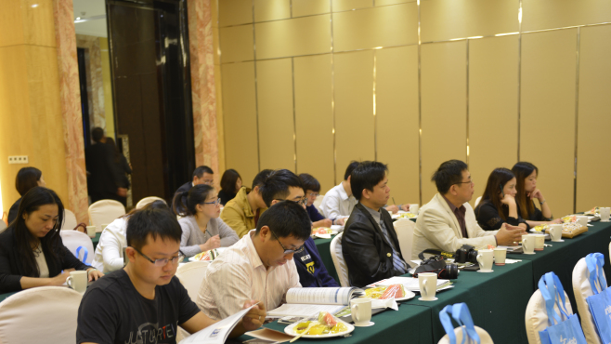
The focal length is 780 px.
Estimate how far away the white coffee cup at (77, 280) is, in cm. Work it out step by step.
Edges: (80, 270), (81, 294)
Physical span ≈ 11.2 cm
Span in pixels = √((81 − 80)² + (294 − 270)²) = 24 px
Depth = focal length × physical span ÷ span in pixels = 780 × 11.2 ÷ 24 = 364.0 cm
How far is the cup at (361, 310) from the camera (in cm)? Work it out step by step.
Edges: (362, 297), (362, 326)
Physical span ≈ 11.3 cm
Span in pixels = 326 − 297 = 29 px
Depth = focal length × physical span ÷ span in pixels = 780 × 11.3 ÷ 29 = 303.9 cm
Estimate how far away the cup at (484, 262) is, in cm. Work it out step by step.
Edges: (485, 249), (485, 272)
Physical span ≈ 11.7 cm
Span in pixels = 272 − 249 = 23 px
Depth = focal length × physical span ÷ span in pixels = 780 × 11.7 ÷ 23 = 396.8 cm
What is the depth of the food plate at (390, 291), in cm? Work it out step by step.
Edges: (364, 292), (414, 293)
Physical span ≈ 22.1 cm
Span in pixels = √((414 − 364)² + (293 − 292)²) = 50 px
Depth = focal length × physical span ÷ span in pixels = 780 × 22.1 ÷ 50 = 344.8 cm
